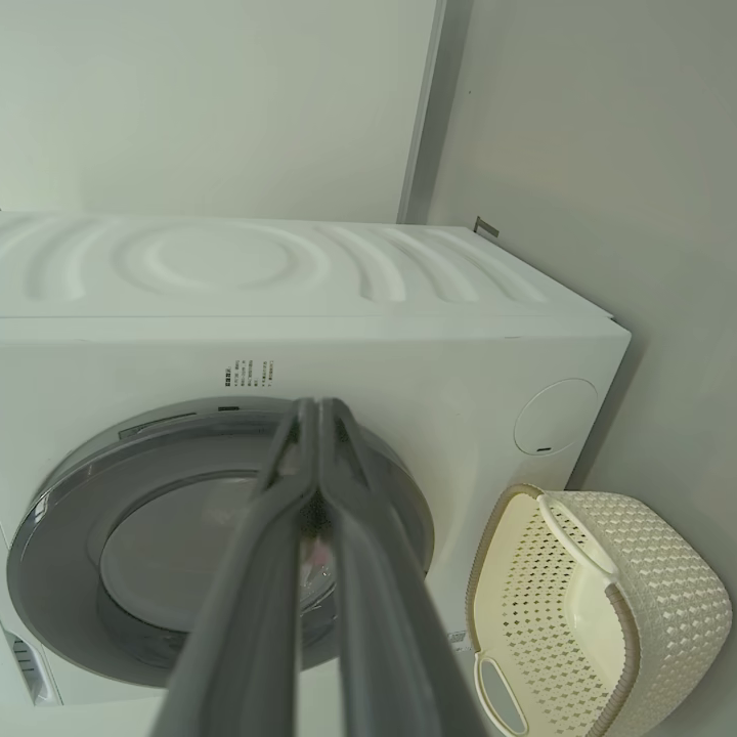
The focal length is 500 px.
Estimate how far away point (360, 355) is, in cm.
49.2
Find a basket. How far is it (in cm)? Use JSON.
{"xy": [679, 573], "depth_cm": 46.4}
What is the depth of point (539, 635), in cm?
66.1
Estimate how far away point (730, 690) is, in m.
0.442
